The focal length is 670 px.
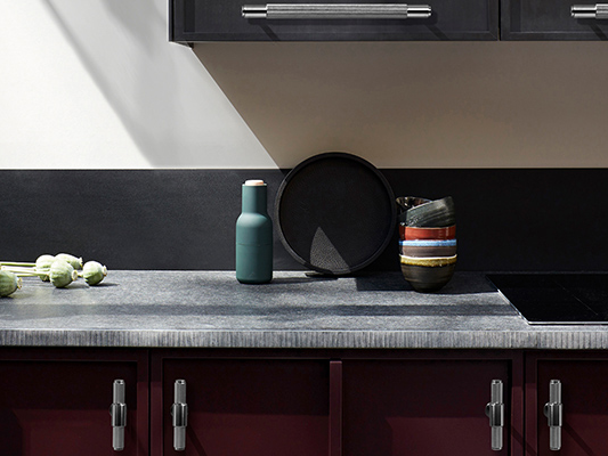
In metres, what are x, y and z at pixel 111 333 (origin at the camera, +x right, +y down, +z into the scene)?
(-0.39, 0.21, 1.34)

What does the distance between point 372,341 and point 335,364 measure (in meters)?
0.09

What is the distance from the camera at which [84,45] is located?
2040 mm

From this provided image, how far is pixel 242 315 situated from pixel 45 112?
3.42 feet

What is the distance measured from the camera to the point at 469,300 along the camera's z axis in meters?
1.64

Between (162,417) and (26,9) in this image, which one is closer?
(162,417)

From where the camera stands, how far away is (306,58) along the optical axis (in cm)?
203

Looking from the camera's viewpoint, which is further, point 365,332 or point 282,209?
point 282,209

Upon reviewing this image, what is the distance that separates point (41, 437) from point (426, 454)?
2.63ft

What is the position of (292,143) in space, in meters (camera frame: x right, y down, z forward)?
(-0.04, -0.26, 2.07)

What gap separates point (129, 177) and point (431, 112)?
0.95 metres

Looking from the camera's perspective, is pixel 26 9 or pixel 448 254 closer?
pixel 448 254

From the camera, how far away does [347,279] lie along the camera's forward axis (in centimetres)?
194

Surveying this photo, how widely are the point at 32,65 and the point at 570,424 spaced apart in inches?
70.1

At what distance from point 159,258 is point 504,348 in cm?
113

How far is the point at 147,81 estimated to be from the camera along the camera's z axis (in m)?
2.05

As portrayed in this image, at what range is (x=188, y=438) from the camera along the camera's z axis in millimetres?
1388

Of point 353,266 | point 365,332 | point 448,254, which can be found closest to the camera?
point 365,332

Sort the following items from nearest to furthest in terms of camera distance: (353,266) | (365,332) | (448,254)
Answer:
1. (365,332)
2. (448,254)
3. (353,266)

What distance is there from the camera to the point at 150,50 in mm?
2044

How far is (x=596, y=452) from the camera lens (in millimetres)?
1387

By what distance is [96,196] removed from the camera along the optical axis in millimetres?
2062

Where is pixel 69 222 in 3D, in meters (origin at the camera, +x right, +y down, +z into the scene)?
(-0.73, -0.02, 2.06)
